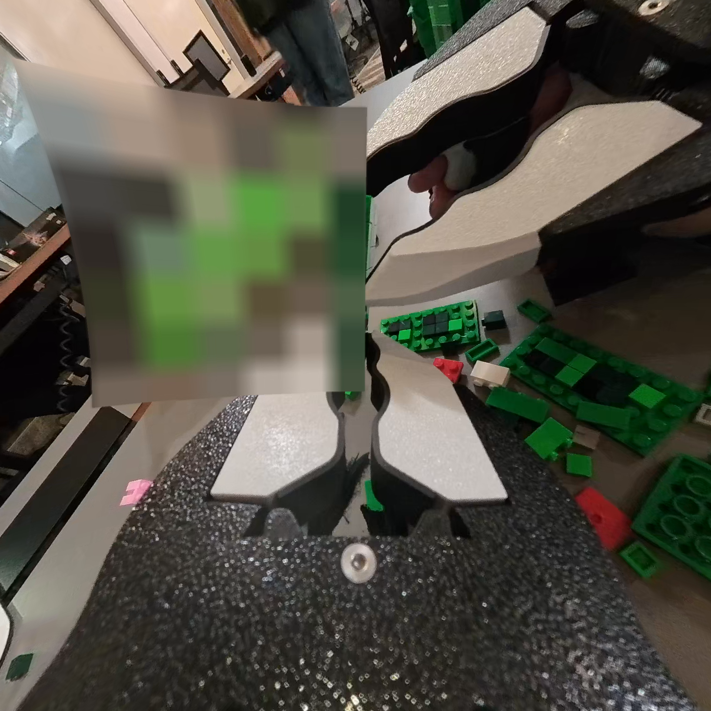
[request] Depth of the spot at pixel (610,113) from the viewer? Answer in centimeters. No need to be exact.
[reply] I'd say 8 centimeters.
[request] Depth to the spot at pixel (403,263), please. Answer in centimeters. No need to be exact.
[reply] Looks like 9 centimeters.
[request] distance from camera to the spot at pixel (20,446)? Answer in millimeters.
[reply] Close to 2511 millimeters.
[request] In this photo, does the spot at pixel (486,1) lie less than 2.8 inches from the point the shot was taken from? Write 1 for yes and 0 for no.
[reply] 0
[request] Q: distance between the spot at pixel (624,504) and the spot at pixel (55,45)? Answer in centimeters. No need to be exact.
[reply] Roughly 457 centimeters in a straight line.
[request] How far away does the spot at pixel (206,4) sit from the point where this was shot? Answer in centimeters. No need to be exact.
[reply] Looks like 347 centimeters.
